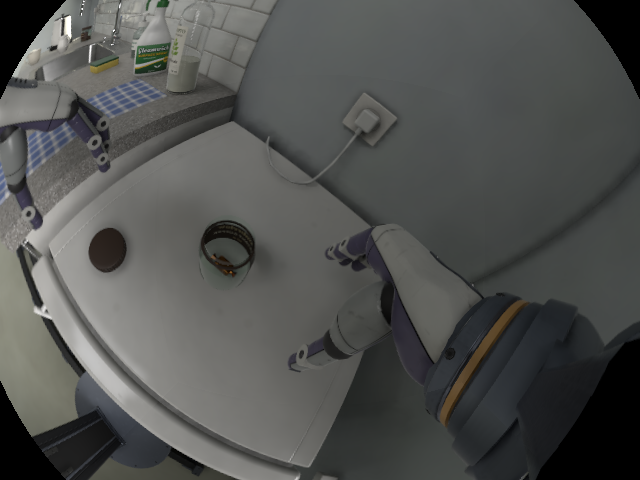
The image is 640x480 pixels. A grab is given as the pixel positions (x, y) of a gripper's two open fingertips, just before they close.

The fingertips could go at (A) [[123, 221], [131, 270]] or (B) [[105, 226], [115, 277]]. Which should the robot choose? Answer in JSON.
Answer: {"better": "B", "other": "slips"}

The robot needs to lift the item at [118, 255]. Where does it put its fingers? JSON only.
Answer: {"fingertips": [[90, 271], [127, 232]]}

